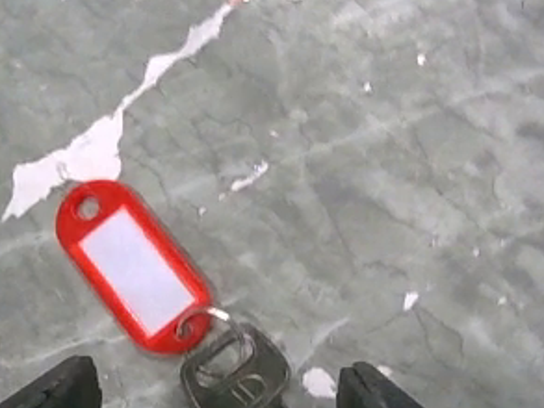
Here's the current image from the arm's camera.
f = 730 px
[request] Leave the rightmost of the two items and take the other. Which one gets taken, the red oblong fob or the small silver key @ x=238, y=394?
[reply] the red oblong fob
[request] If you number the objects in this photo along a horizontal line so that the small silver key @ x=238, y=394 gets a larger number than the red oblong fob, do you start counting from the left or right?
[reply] left
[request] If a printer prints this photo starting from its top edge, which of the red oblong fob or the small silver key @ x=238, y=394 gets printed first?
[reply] the red oblong fob
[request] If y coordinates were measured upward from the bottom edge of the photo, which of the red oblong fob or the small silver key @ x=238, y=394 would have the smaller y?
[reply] the small silver key
